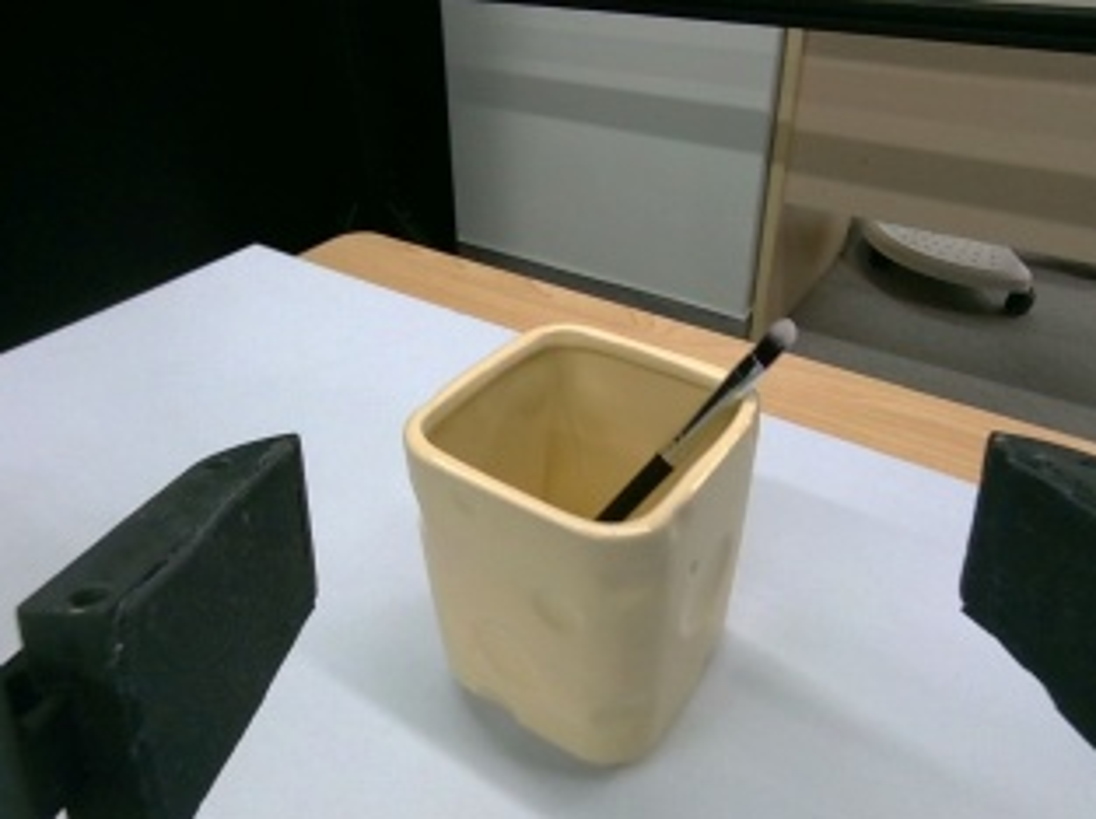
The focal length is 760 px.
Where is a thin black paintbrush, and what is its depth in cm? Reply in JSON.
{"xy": [779, 341], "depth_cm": 20.6}
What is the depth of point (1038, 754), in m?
0.242
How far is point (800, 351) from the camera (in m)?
1.600
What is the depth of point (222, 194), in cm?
124.8
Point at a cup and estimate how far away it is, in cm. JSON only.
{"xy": [583, 603], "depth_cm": 18.7}
